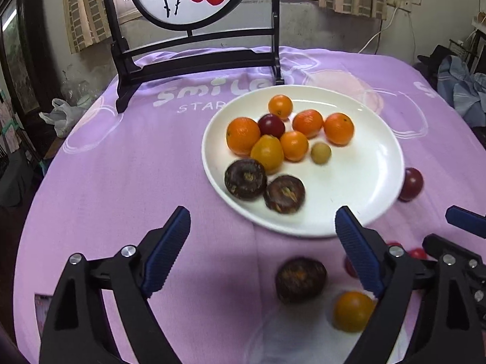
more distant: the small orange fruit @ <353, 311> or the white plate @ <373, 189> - the white plate
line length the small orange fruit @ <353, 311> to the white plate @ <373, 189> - 6 inches
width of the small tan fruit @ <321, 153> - 1 inch
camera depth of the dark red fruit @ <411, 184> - 8 inches
